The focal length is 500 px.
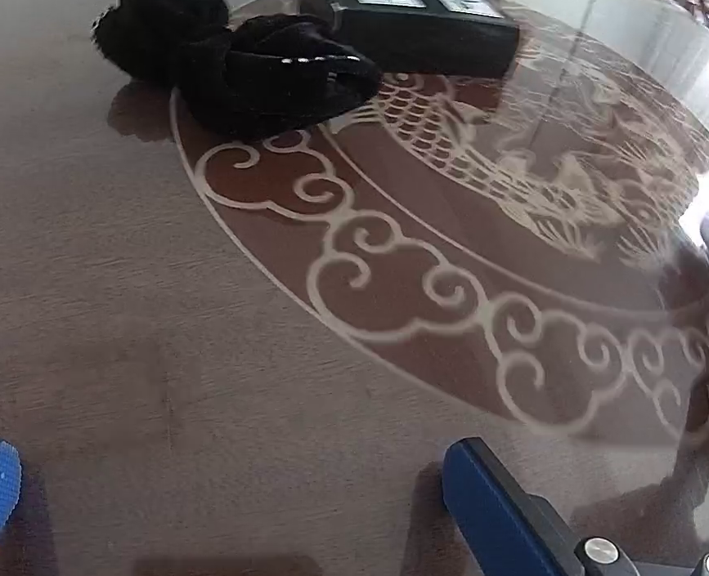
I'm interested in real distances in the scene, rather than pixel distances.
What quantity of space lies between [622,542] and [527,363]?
60 mm

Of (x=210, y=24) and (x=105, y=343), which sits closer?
(x=105, y=343)

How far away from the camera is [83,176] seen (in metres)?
0.145

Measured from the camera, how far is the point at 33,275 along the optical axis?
4.73 inches

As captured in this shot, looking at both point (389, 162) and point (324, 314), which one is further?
point (389, 162)

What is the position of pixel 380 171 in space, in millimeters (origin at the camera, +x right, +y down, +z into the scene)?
(10, -40, 171)

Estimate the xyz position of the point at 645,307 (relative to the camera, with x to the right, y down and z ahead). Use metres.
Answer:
(0.109, 0.007, 0.162)

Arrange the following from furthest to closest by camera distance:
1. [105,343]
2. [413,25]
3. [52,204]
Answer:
[413,25] > [52,204] > [105,343]

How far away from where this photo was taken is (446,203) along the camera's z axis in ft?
0.552

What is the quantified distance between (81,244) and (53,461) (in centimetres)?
6.5

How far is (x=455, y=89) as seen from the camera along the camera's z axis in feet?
0.710

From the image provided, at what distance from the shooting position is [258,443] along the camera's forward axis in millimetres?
109

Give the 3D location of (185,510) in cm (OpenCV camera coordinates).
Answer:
(-3.5, 4.9, 9.7)

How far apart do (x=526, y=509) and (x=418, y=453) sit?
0.123 ft

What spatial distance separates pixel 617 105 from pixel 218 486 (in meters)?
0.285

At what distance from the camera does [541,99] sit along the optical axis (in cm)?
23.1

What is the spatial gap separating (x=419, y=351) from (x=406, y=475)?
34 millimetres

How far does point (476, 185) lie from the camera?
178 millimetres

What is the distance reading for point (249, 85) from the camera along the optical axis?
15.1cm

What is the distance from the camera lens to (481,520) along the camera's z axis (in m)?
0.092

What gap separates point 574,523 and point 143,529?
106 millimetres

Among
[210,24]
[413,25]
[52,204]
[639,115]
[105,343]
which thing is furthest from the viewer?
[639,115]

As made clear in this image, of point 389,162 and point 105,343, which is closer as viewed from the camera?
point 105,343
